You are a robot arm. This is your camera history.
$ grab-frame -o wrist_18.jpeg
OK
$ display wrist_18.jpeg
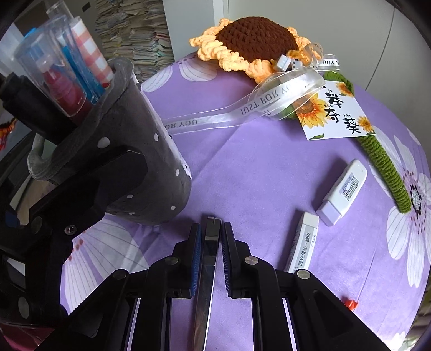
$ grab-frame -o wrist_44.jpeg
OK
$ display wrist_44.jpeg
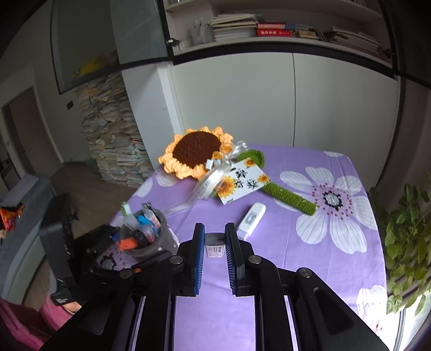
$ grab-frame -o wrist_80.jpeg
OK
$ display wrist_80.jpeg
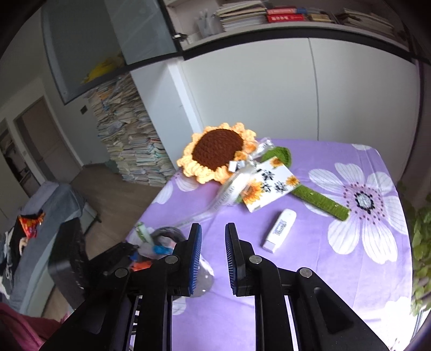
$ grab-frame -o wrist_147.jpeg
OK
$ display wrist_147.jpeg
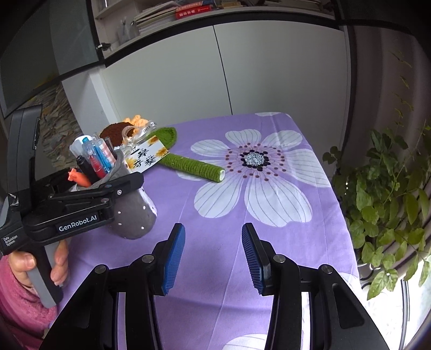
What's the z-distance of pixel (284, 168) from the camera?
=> 9.4 inches.
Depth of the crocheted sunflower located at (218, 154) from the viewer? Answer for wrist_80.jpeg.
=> 14.5 inches.
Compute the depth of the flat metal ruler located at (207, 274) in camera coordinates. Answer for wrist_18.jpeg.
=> 4.2 inches.
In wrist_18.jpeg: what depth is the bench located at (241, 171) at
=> 5.9 inches.
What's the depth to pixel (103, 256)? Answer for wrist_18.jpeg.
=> 4.6 inches.
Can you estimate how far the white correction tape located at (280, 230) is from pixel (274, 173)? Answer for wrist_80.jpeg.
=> 4.7 inches.
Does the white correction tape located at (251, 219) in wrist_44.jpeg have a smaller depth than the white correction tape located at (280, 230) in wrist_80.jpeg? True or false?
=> False.
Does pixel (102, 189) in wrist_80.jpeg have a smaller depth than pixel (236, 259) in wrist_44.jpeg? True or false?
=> False.
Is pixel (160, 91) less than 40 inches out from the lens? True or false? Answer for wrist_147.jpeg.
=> True.
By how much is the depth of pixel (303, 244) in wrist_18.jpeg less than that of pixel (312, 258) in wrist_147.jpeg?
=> 1.0 inches.
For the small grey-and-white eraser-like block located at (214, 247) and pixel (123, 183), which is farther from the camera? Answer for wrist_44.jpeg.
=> Pixel (123, 183).
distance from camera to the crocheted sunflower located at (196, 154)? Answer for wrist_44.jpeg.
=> 15.7 inches.
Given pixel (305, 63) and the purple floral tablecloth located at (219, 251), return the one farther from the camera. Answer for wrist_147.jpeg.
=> Pixel (305, 63).
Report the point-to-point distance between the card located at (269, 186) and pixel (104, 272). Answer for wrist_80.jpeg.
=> 11.9 inches.
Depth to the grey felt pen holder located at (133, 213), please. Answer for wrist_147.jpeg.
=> 6.8 inches.
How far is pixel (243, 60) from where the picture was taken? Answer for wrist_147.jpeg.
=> 18.4 inches.
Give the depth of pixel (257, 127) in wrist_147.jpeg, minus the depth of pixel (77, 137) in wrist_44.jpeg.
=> -56.5 inches.
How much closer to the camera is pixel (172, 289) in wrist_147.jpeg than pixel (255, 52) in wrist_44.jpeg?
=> 13.1 inches.
